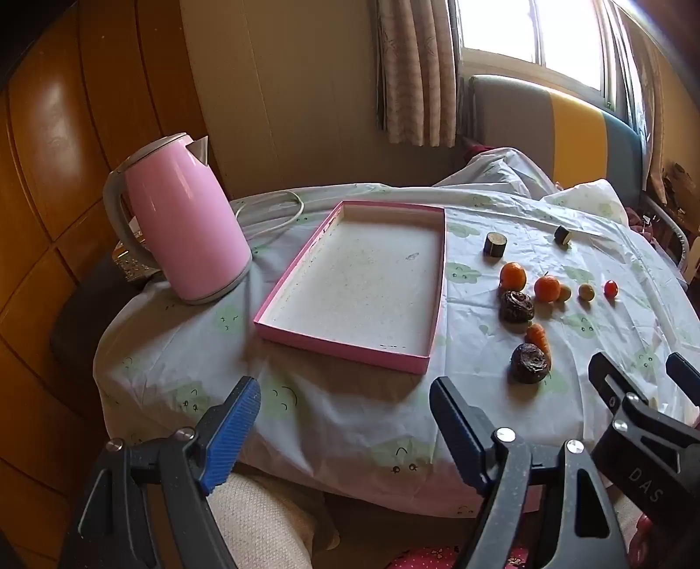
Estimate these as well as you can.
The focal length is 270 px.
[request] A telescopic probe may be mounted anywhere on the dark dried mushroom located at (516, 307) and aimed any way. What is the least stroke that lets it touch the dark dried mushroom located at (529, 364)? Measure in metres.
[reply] 0.048 meters.
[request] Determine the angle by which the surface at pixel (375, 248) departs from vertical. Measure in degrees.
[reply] 89 degrees.
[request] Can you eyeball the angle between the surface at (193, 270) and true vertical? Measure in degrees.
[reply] 6 degrees.
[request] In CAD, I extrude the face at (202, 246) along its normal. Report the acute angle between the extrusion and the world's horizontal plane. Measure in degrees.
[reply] 6 degrees.
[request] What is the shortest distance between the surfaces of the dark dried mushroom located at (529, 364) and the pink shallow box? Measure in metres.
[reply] 0.086 meters.
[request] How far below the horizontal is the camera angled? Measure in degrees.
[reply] 41 degrees.
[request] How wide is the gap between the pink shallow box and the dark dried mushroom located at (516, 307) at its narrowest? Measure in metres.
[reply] 0.077 meters.
